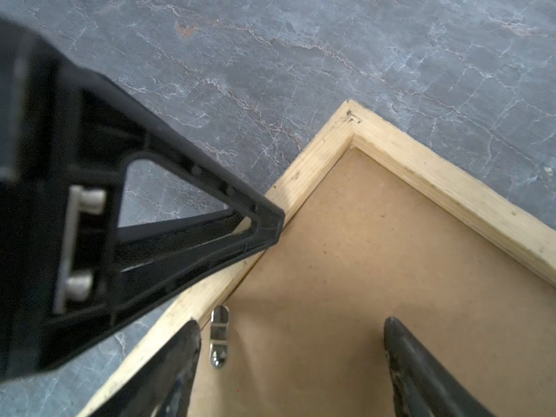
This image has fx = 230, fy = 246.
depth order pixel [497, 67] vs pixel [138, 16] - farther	Pixel [138, 16].
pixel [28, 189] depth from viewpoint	48 millimeters.
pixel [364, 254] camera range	108 millimeters.
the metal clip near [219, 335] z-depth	110 millimeters.
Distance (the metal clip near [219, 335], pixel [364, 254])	75 millimeters.
